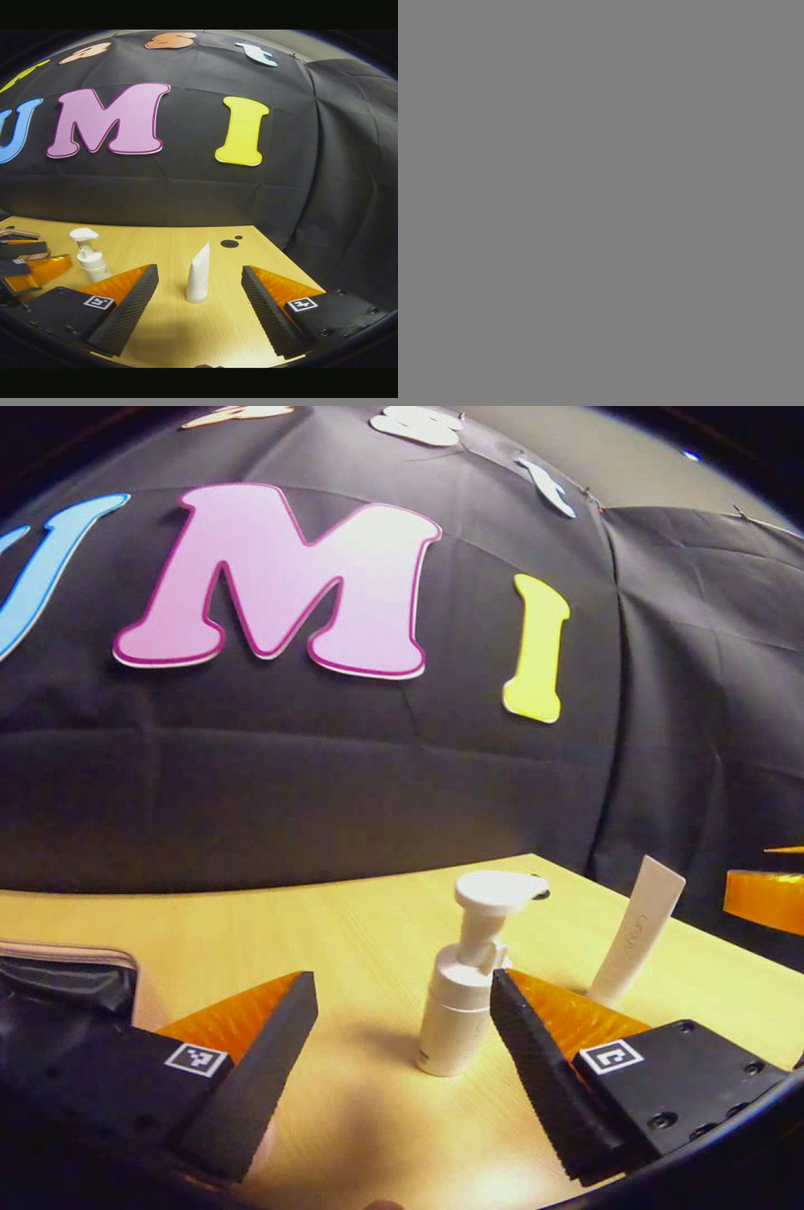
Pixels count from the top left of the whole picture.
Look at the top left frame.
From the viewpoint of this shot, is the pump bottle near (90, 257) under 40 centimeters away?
Yes.
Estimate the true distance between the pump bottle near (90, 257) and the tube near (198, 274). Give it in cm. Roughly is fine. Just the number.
17
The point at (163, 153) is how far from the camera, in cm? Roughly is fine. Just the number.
48
